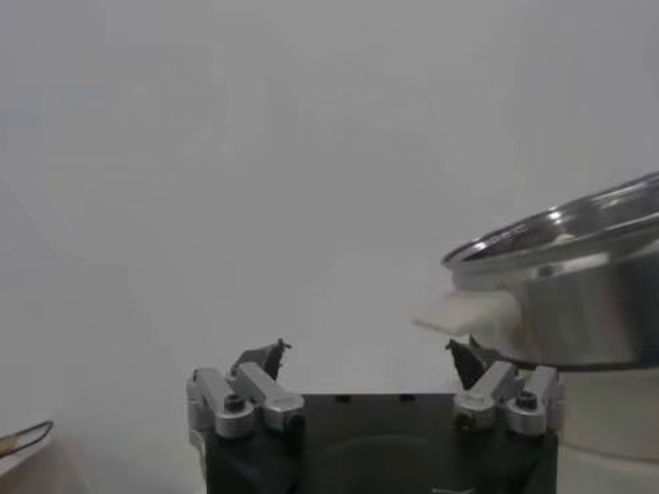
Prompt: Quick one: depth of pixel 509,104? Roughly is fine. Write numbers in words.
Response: six hundred seventy-two millimetres

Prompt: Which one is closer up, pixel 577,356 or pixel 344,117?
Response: pixel 577,356

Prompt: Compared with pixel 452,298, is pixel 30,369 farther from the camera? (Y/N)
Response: Y

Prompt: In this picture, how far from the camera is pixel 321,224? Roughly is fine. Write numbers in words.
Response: six hundred seventy-two millimetres

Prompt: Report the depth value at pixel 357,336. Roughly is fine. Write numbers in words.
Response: six hundred eighty millimetres

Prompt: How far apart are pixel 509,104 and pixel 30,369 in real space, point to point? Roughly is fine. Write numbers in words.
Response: eight hundred thirty millimetres

